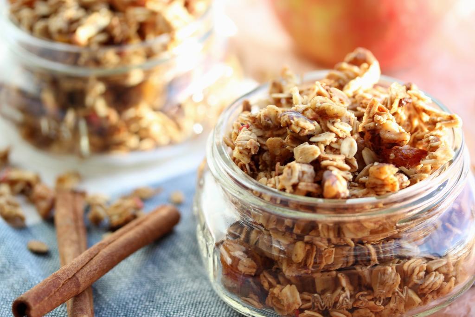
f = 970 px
How far back from the lens is the raisin at pixel (403, 156)? (in cm) No need to be exact. Say it as you would aloud.
Answer:
Thirty centimetres
For the chopped nut piece at pixel (43, 199), is its width over 2 centimetres?
Answer:
No
So how far away from us is the jar rim at pixel (277, 195) in this picture? (in cm) No need to be exact. Say it as you would aloud.
Answer:
Twenty-nine centimetres
I'd like the real length of the jar rim at pixel (277, 195), please. (in cm) No need to be exact. Say it as you would aloud.
Answer:
Eight centimetres
